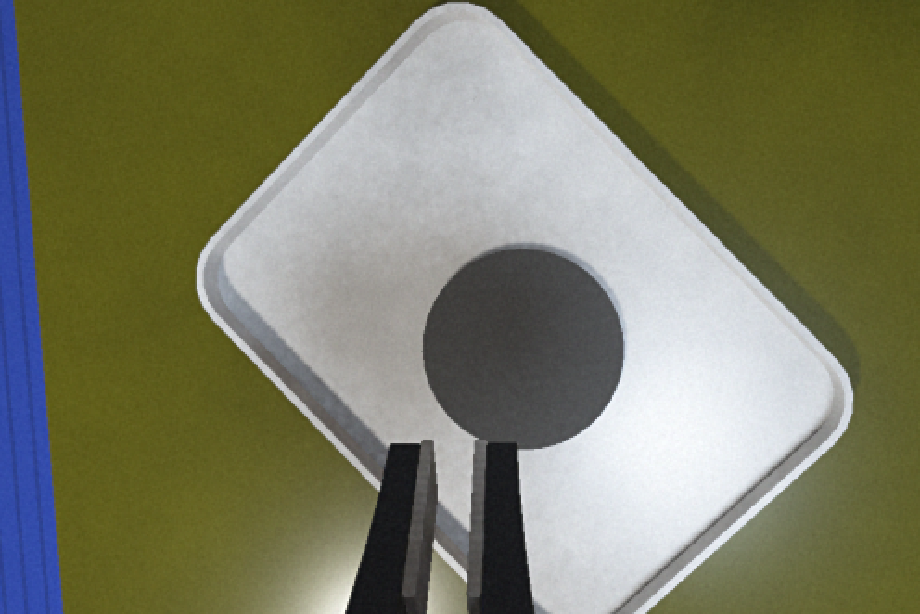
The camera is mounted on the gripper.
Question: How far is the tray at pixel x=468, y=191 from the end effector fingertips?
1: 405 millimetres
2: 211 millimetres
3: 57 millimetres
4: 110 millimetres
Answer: 2

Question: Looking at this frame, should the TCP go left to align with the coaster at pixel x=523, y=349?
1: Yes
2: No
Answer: 2

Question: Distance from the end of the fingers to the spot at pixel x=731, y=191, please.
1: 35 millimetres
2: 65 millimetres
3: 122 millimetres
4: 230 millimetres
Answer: 4

